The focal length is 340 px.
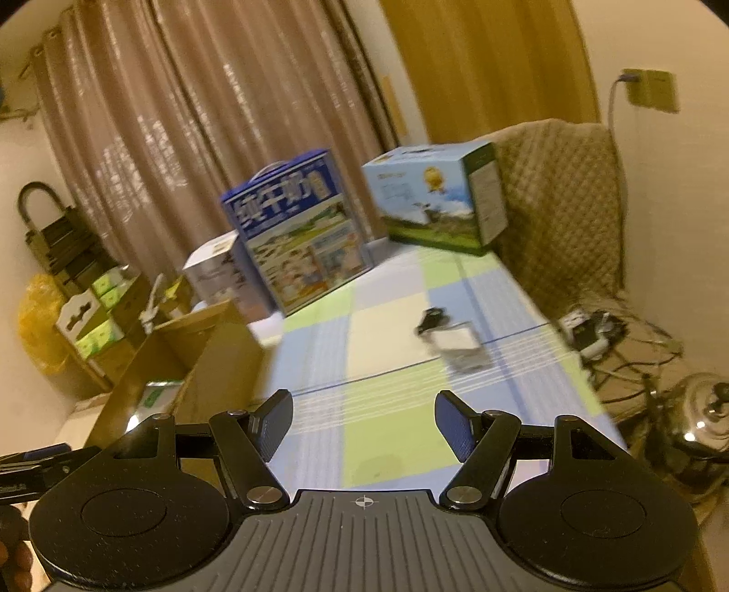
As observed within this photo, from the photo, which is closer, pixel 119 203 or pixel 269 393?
pixel 269 393

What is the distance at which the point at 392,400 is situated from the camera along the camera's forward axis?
0.440m

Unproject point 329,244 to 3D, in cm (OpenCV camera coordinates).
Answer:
(-7.0, -14.0, 66.8)

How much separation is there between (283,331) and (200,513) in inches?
24.68

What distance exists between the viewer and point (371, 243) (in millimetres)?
836

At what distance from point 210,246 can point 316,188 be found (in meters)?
0.266

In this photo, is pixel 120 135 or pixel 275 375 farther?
pixel 120 135

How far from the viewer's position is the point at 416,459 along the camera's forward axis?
355 millimetres

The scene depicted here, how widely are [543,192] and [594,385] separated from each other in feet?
1.536

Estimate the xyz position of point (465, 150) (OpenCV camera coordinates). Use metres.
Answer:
(0.185, -0.301, 0.552)

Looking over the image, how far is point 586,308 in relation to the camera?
2.625 ft

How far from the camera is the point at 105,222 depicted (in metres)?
1.584

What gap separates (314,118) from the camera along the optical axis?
1.346m

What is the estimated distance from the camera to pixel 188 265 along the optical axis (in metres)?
0.653

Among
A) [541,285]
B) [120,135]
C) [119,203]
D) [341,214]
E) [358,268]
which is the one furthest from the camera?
[119,203]

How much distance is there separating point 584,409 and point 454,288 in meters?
0.320

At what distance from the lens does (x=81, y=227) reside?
5.028ft

